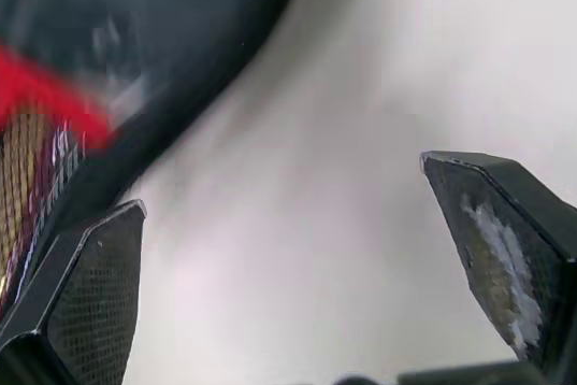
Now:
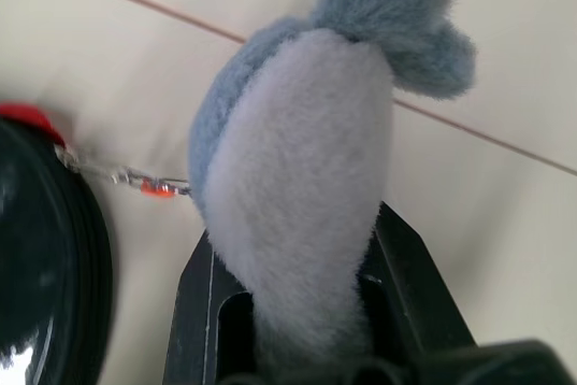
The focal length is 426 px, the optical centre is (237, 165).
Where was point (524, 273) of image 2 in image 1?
out of view
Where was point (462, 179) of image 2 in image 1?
out of view
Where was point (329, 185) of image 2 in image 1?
out of view
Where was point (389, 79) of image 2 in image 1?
out of view
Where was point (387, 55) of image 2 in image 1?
out of view
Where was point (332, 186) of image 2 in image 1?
out of view
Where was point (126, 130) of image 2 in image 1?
out of view
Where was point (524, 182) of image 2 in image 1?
out of view
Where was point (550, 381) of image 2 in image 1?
on the gripper
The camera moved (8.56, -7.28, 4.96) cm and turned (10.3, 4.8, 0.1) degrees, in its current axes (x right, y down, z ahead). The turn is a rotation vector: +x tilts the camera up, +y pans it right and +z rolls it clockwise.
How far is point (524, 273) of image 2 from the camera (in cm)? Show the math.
Same point in image 1: out of view, so can't triangulate
Estimated depth ≈ 13.6 cm
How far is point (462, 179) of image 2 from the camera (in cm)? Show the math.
Same point in image 1: out of view, so can't triangulate
Estimated depth ≈ 14.6 cm
